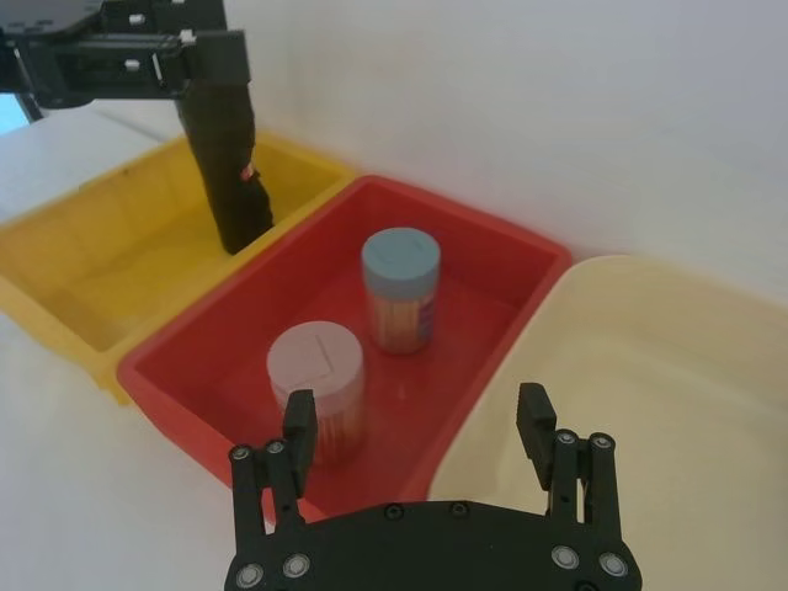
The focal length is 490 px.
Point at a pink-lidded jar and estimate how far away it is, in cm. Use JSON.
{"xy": [315, 356], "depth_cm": 25.3}
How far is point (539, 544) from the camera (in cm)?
10.1
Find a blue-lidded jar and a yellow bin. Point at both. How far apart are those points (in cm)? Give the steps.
Blue-lidded jar: at (400, 257), depth ≈ 30.6 cm
Yellow bin: at (107, 261), depth ≈ 42.2 cm
Difference across the image ≈ 25.5 cm
Depth difference = 42.2 - 30.6 = 11.6 cm
Distance = sqrt(difference across the image^2 + depth difference^2) = sqrt(25.5^2 + 11.6^2) = 28.0 cm
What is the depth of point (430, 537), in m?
0.104
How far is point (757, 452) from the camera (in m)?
0.305
